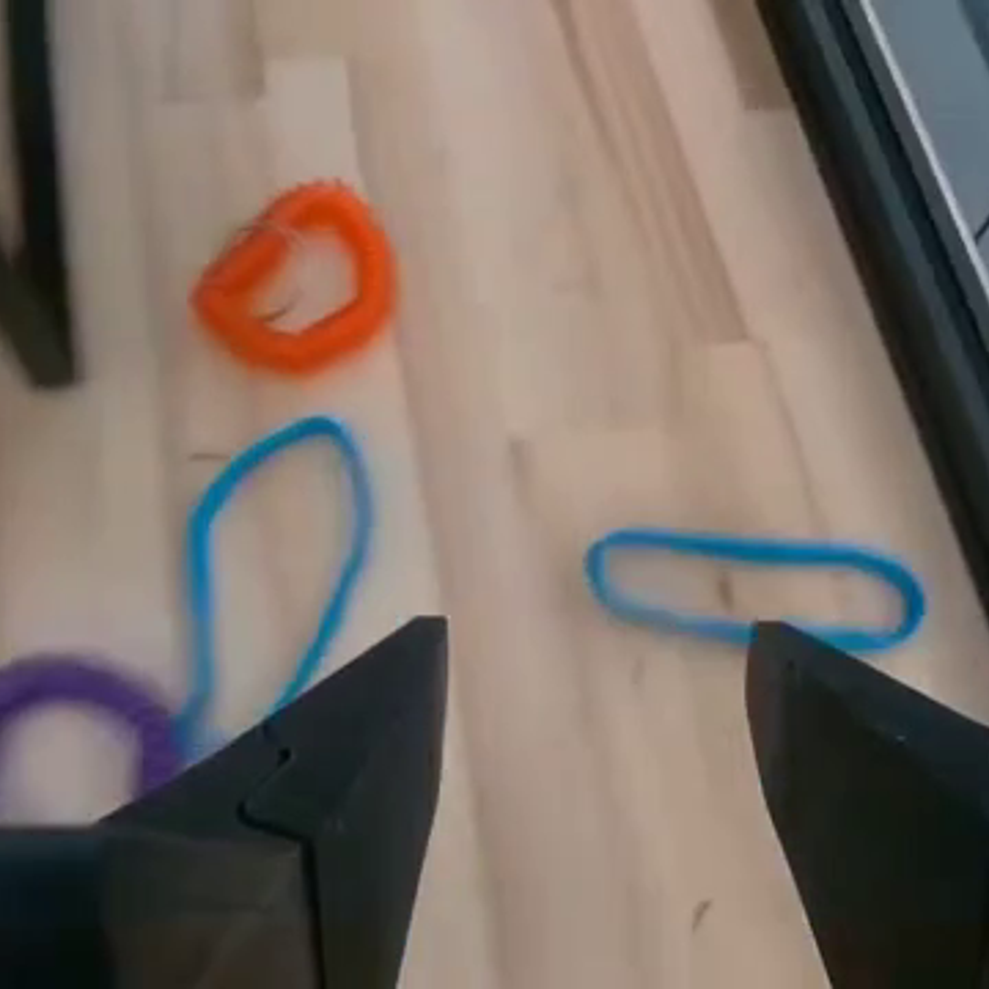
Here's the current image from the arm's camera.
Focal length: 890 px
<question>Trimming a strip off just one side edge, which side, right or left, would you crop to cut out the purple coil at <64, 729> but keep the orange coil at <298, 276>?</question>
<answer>left</answer>
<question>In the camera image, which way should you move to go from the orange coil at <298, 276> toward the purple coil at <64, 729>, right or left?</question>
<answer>left</answer>
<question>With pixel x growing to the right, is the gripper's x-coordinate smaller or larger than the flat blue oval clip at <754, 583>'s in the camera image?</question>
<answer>smaller</answer>
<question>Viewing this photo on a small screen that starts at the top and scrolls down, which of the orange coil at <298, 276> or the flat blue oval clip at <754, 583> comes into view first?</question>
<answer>the orange coil</answer>
